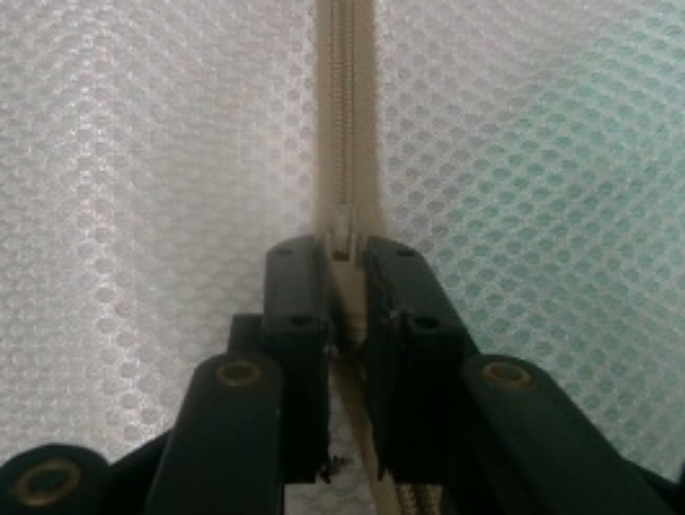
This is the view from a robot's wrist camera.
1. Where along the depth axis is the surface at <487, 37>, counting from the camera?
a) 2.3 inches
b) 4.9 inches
b
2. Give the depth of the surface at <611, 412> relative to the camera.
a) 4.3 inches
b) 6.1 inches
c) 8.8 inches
a
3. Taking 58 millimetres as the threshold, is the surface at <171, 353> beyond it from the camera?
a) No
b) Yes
b
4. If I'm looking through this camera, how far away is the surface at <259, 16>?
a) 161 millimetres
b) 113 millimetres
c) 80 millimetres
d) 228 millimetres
b
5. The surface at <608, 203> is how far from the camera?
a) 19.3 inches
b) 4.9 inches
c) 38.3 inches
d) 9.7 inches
b
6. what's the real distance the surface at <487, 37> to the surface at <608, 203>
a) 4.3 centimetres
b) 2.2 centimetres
a
